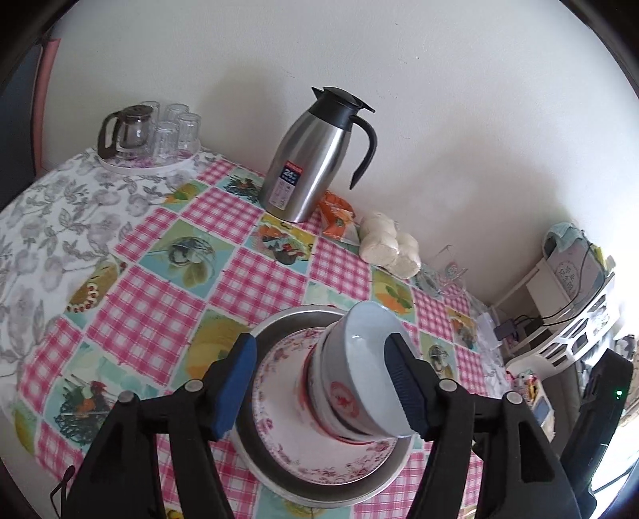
<question>How far back from the lens is the surface at (156, 141)?</question>
<answer>36.3 centimeters</answer>
<question>Check which of the surface at (491, 147) and the surface at (196, 216) is farther from the camera.</question>
<answer>the surface at (491, 147)</answer>
<question>Could you check which is nearer to the camera, the surface at (337, 459) or the surface at (275, 163)?</question>
<answer>the surface at (337, 459)</answer>
<question>Depth of the surface at (485, 300) from the viewer?</question>
<answer>75.8 centimeters</answer>
<question>Distance of the surface at (301, 212) from the lens?</question>
<answer>48.4 centimeters</answer>
